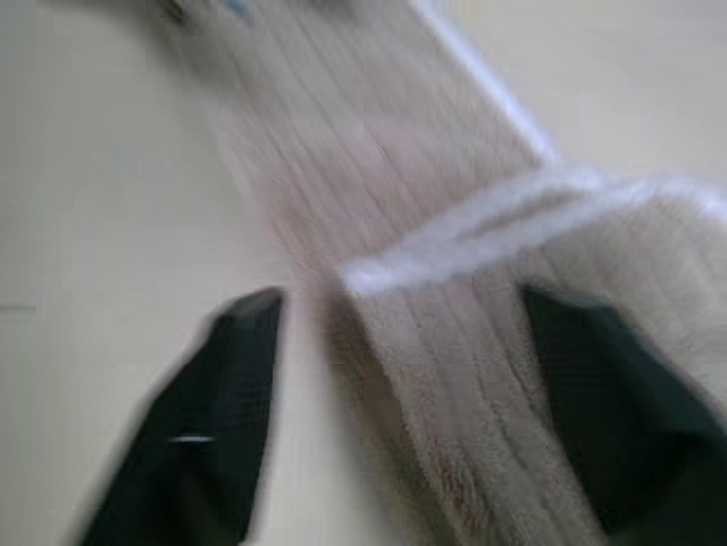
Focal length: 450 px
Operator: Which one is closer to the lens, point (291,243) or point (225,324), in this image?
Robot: Point (225,324) is closer.
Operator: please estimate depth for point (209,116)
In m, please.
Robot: It's 0.178 m away.
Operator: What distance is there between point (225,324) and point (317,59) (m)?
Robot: Estimated: 0.159 m.
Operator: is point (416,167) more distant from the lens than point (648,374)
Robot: yes
